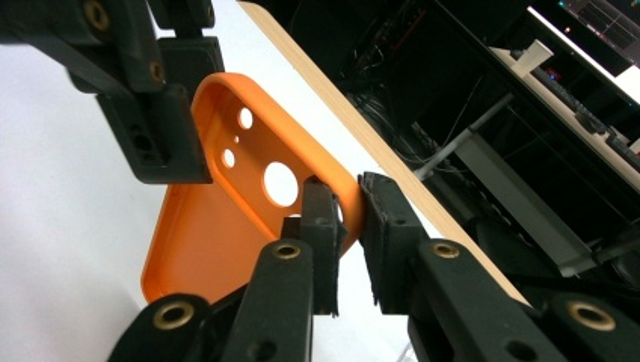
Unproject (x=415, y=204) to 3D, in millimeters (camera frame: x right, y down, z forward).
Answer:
(140, 33, 472)

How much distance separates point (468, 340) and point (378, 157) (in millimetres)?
462

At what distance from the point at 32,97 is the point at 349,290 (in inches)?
11.89

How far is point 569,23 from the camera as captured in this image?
1.248 m

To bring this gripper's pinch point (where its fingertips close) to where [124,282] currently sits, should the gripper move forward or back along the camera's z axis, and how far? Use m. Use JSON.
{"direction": "forward", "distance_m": 0.097}

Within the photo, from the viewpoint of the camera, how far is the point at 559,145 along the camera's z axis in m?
1.557

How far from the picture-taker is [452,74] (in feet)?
5.148

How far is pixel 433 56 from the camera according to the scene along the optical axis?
170.0cm

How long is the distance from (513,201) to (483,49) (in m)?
0.898

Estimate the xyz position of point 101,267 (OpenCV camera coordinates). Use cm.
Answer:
(-13.9, 5.5, 20.8)

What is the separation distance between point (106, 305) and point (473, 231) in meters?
0.965

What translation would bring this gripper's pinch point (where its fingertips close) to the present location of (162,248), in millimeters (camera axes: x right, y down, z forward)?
(-91, 27, 58)

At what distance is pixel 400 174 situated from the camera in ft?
1.666

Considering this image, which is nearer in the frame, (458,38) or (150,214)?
(150,214)

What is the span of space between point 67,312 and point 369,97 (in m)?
2.019

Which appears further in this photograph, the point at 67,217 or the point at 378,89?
the point at 378,89

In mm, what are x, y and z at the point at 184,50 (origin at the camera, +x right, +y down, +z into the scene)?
(-51, -50, 124)

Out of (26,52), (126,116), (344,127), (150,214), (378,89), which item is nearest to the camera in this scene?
(126,116)

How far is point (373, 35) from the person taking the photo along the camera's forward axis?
178.5cm

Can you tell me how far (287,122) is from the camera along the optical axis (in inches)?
3.71

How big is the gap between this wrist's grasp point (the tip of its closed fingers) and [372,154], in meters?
0.395

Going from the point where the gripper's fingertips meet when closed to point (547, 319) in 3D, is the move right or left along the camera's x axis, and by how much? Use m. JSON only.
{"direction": "right", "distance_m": 0.029}

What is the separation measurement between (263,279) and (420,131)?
205.6 centimetres

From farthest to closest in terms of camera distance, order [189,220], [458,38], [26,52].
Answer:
[458,38] > [26,52] > [189,220]

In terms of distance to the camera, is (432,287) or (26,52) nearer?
(432,287)

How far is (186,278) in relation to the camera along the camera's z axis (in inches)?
6.81

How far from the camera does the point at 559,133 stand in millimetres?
899
